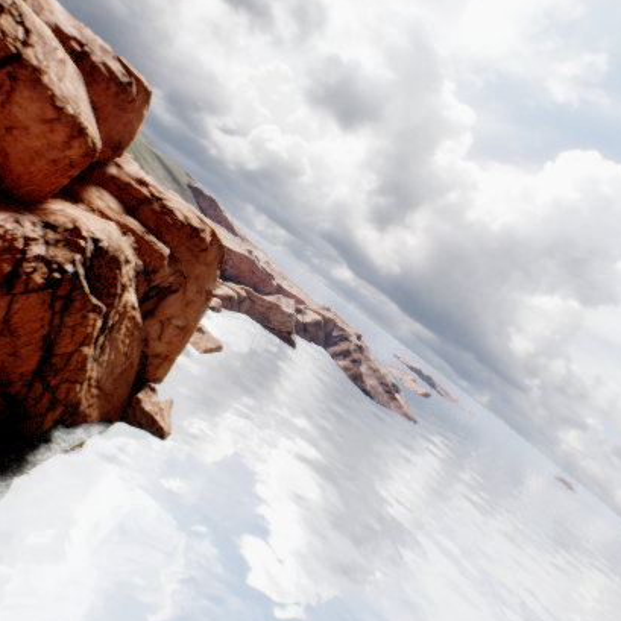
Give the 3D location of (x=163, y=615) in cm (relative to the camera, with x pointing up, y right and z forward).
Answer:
(-1955, -948, 3514)

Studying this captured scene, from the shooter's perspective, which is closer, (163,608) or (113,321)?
(163,608)

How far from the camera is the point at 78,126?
123 ft

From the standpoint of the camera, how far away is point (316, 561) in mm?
52754

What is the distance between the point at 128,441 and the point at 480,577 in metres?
60.3

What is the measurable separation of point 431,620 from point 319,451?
2797 centimetres

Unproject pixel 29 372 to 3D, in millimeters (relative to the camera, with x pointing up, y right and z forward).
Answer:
(-4169, -20180, 37123)

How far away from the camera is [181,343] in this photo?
2452 inches

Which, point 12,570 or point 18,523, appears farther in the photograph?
point 18,523

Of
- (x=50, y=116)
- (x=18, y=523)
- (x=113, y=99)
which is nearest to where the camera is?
(x=18, y=523)

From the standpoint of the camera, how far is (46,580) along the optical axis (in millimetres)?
31764

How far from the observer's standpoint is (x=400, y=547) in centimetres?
6925

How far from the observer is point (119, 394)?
50.6 metres

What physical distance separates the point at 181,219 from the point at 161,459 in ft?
85.6

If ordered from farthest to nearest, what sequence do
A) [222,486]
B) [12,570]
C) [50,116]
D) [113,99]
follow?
[222,486] > [113,99] > [50,116] > [12,570]

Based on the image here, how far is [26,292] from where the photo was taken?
111ft

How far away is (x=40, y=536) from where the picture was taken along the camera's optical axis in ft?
111

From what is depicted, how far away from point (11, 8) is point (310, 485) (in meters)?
59.6

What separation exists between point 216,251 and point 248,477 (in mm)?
27206

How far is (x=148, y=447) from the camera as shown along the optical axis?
50.1 m

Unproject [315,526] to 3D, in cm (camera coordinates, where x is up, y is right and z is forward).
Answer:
(-2392, 70, 5874)

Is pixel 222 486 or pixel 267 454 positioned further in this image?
pixel 267 454

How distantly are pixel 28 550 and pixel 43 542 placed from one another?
3.84 ft
